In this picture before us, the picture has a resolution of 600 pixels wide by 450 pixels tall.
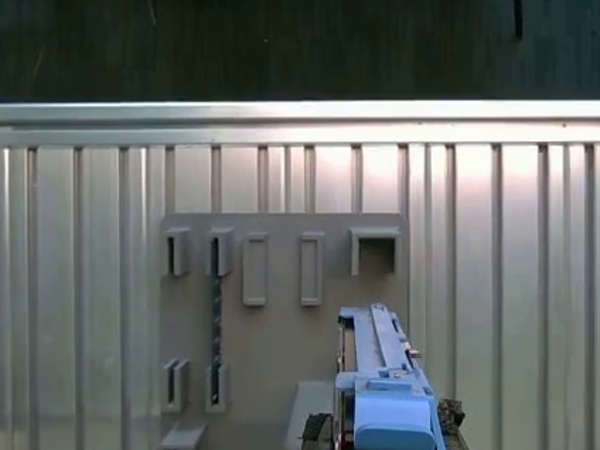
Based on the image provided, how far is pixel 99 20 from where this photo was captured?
132.2 cm

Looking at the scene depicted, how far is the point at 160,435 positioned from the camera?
49.2cm

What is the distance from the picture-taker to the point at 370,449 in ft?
0.40

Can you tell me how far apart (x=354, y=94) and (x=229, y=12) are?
13.67 inches

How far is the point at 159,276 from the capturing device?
48.7 cm

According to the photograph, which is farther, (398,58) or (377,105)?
(398,58)

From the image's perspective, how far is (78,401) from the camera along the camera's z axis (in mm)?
499

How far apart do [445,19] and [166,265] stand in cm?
105.1

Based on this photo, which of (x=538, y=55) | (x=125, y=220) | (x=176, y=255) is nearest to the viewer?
(x=176, y=255)

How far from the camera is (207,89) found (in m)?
1.31

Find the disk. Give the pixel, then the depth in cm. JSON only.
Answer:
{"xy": [382, 418], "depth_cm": 12.5}

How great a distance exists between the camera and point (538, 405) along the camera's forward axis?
467 mm

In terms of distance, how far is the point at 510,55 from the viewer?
1.25m

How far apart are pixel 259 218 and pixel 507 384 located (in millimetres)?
253

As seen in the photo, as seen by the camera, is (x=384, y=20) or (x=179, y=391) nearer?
(x=179, y=391)

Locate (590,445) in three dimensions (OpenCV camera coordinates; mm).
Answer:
(250, 189, 465)

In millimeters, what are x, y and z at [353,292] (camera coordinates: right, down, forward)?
(45, 55, 466)

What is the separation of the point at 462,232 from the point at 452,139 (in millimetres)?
80

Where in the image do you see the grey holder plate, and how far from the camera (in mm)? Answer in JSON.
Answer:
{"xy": [278, 341], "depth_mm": 473}
